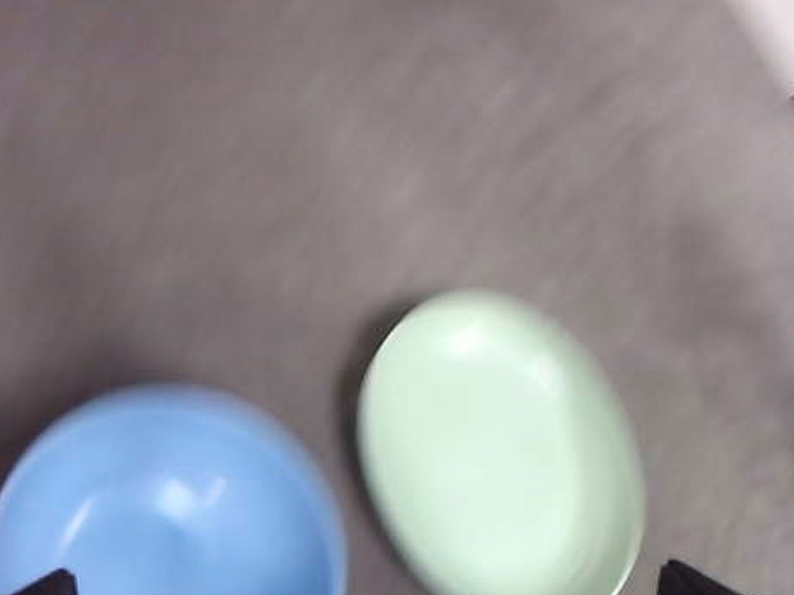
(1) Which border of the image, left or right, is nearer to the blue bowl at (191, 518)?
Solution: Left
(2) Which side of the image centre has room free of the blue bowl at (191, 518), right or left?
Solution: Right
